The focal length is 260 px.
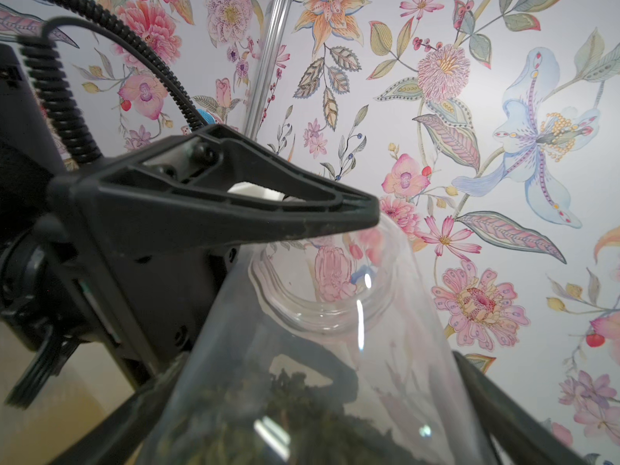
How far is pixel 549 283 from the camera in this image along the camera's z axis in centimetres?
42.0

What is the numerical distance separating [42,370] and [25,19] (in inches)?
24.15

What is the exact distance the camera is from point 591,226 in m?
0.383

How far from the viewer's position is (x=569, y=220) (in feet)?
1.308

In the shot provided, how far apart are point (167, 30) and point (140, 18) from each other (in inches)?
2.05

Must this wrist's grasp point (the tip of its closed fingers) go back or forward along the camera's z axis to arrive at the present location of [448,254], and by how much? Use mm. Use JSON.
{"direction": "forward", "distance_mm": 413}

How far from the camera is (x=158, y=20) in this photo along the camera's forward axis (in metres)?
0.544

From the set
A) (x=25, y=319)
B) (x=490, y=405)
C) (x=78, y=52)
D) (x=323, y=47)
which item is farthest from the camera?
(x=323, y=47)

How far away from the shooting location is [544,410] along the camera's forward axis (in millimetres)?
440

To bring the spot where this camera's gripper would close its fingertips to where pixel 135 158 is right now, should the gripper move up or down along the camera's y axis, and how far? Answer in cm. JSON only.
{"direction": "up", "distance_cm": 6.9}

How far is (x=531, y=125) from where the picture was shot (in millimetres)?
416

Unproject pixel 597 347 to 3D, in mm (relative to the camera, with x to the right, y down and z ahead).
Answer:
(443, 166, 393)

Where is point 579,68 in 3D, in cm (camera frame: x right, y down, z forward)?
(41.2, -23.4, 37.6)

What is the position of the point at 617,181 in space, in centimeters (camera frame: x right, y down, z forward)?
(44.9, -6.9, 36.3)

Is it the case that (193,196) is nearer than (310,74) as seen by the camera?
Yes

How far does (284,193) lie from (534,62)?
543 millimetres

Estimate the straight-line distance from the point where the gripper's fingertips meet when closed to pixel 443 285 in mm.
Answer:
503

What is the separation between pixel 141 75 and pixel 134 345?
2.214 feet

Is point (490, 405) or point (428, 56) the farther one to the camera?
point (428, 56)

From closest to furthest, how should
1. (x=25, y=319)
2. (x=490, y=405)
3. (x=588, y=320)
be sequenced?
(x=490, y=405) → (x=25, y=319) → (x=588, y=320)

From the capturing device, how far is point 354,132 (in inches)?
24.36

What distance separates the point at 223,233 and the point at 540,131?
54.6cm

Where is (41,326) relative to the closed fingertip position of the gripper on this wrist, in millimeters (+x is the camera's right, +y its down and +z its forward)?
(-110, -12, 11)

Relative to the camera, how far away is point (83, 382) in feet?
0.749

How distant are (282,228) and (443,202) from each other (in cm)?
51.3

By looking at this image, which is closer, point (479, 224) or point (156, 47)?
point (479, 224)

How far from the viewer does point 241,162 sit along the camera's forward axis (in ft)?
0.361
